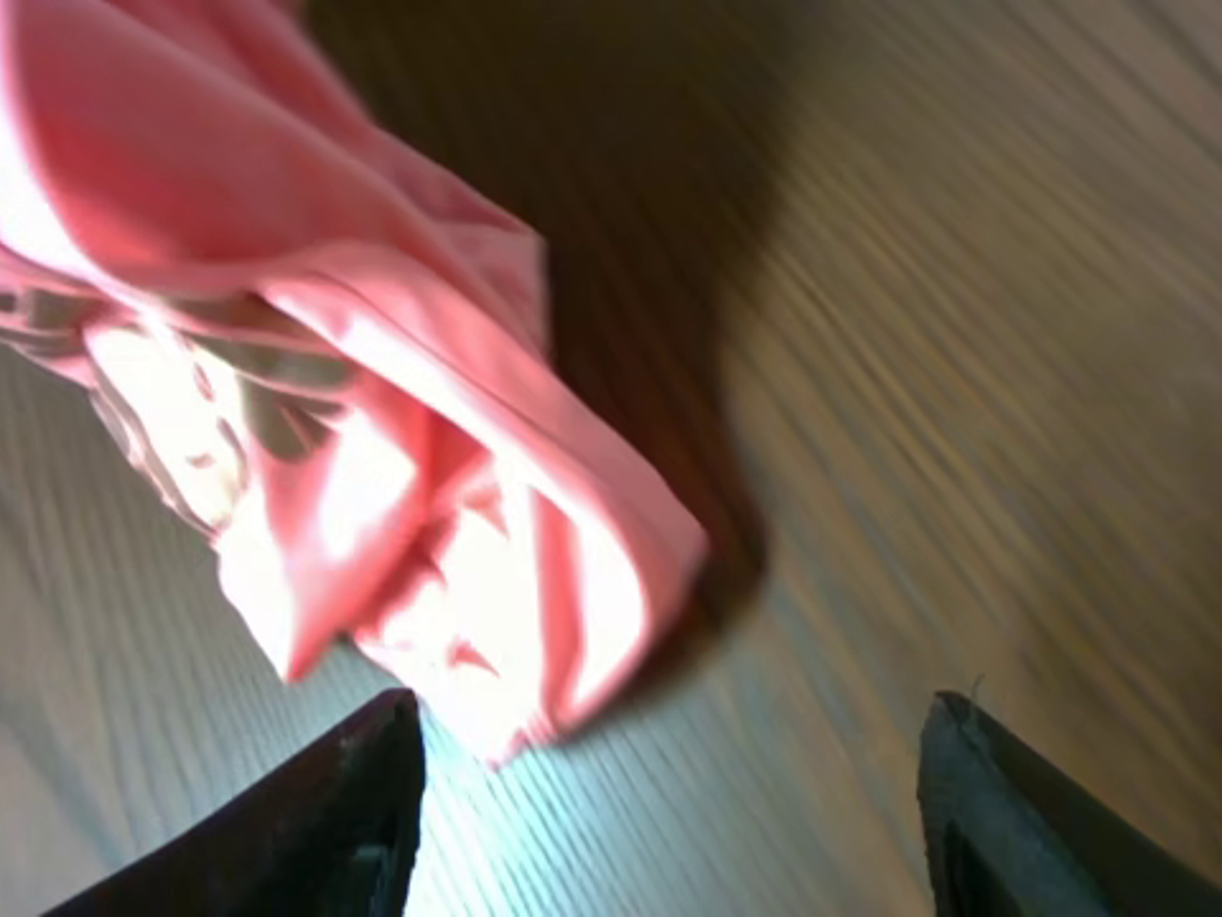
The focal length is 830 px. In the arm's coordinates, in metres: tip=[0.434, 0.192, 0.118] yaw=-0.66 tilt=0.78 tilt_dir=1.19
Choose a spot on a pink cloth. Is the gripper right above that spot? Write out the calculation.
Pink cloth: pixel (146, 194)
Going straight down, the gripper lands at: (802, 737)
Error right in the image ≈ -0.102 m
Error up in the image ≈ 0.096 m
Image right, in the arm's axes = (cos(yaw), sin(yaw)) = (cos(-0.66), sin(-0.66)) = (0.790, -0.613)
Image up, in the arm's axes = (-sin(yaw), cos(yaw)) = (0.613, 0.790)
Move = error right × image right + error up × image up = -0.102 × (0.790, -0.613) + 0.096 × (0.613, 0.790) = (-0.022, 0.138) m
Target = tip + move = (0.434, 0.192) + (-0.022, 0.138) = (0.412, 0.330) m
Length of the move = √((-0.022)² + 0.138²) = 0.140 m
Lined up (within 0.02 m)? 0.140 ≥ 0.02, so no
